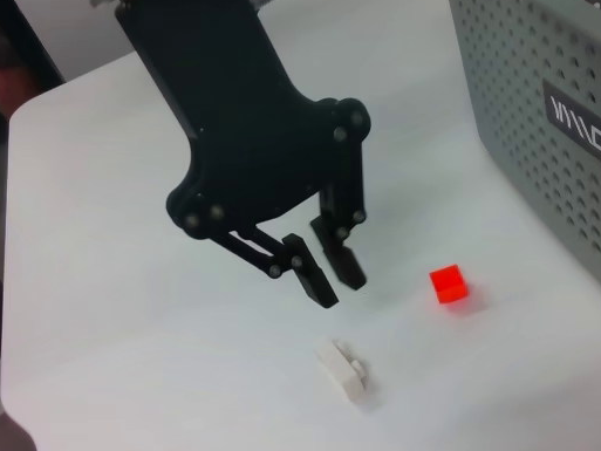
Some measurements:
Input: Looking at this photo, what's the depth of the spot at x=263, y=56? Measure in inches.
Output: 9.9 in
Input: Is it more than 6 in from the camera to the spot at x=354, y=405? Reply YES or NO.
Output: YES
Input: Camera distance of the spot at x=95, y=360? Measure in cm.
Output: 43.8 cm
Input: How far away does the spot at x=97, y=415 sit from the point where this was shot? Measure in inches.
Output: 16.0 in
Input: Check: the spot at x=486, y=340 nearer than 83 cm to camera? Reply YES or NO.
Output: YES
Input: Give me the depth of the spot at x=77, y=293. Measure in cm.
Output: 49.0 cm
